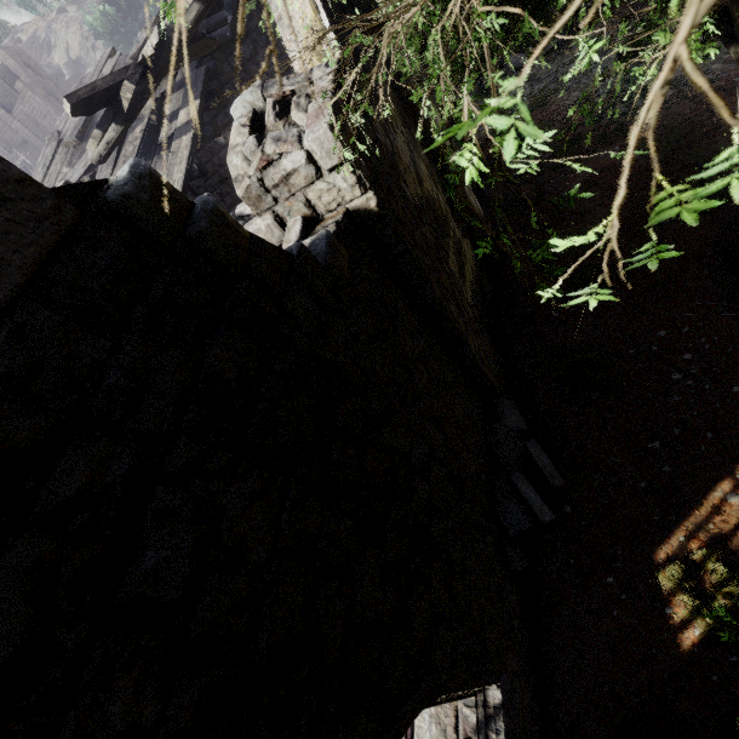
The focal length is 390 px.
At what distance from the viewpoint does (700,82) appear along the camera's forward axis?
1.71 feet

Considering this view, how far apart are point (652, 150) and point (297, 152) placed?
3.72 m

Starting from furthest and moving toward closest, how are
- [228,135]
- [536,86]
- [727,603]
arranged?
[536,86]
[228,135]
[727,603]

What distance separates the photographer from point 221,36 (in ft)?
32.7

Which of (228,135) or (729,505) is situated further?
(228,135)

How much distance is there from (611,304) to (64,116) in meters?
15.7

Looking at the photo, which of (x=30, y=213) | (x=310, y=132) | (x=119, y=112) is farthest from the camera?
(x=119, y=112)

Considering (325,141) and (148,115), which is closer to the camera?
(325,141)

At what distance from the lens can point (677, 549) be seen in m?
5.50

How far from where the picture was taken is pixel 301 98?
13.5ft

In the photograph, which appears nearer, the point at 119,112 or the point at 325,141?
the point at 325,141

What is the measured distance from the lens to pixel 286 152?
372cm

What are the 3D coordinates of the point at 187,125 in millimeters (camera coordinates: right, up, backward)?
(-3987, 5338, -8506)

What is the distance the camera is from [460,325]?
5.97m

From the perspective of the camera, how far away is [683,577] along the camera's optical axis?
5.18m

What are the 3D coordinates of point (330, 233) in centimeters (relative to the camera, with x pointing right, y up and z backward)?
(-36, 126, -358)

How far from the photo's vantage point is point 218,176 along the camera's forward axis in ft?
47.9

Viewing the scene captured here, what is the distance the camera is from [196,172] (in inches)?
322

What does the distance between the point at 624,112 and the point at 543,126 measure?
2.63m

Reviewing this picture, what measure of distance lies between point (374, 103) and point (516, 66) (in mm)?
15262

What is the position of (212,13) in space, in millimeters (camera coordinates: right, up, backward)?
(-4295, 9730, -10689)

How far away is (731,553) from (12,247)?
25.6ft

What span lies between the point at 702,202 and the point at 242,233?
2459 millimetres
